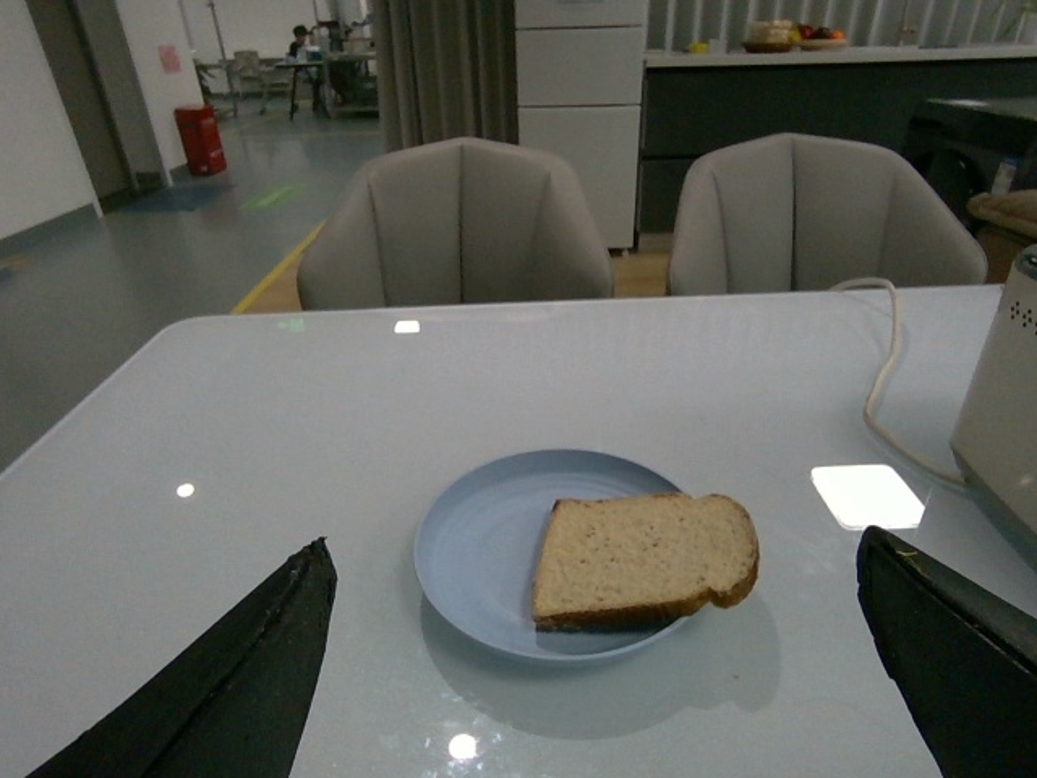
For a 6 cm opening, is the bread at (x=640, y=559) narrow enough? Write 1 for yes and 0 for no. 0
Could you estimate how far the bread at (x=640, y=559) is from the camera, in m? It's roughly 0.402 m from the lens.
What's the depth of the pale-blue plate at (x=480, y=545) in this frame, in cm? Looks like 46.0 cm.
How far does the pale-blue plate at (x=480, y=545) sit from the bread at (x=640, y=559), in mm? Roughly 118 mm.
